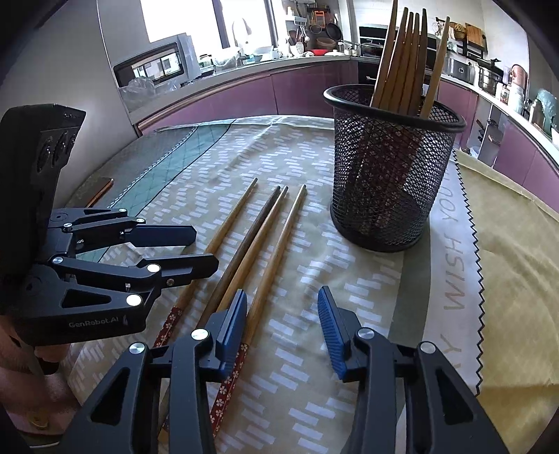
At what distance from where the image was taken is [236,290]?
13.7 centimetres

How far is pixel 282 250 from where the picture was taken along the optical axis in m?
0.155

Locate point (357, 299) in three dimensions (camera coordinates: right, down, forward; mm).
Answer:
(48, 36, 125)

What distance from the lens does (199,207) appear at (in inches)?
8.05

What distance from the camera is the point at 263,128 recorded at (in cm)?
29.3

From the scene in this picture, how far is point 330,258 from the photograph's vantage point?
145mm

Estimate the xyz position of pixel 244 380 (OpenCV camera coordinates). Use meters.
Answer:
(-0.021, 0.078, 0.102)

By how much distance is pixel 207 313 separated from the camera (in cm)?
12.8

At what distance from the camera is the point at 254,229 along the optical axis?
0.558 feet

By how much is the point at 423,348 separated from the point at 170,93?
0.809 metres

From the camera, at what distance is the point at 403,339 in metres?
0.101

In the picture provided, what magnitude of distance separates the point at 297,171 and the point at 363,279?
13.8 centimetres

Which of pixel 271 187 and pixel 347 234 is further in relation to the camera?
pixel 271 187

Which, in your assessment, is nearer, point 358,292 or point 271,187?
point 358,292

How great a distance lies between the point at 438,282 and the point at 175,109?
2.622 ft

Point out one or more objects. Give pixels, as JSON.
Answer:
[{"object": "yellow cloth", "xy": [517, 244]}]

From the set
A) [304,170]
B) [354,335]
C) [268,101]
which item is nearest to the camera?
[354,335]

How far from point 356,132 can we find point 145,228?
155 millimetres
